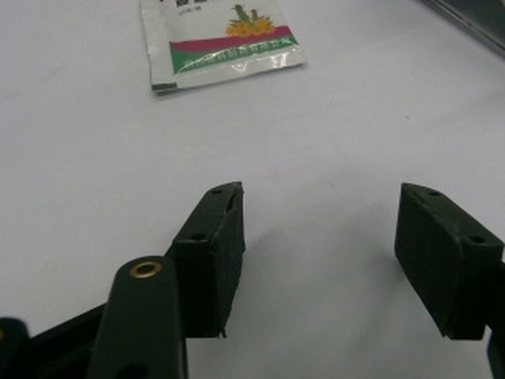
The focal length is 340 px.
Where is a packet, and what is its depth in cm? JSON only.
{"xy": [218, 40], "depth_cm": 17.2}
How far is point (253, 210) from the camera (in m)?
0.121
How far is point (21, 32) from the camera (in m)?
0.176
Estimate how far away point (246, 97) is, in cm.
15.1
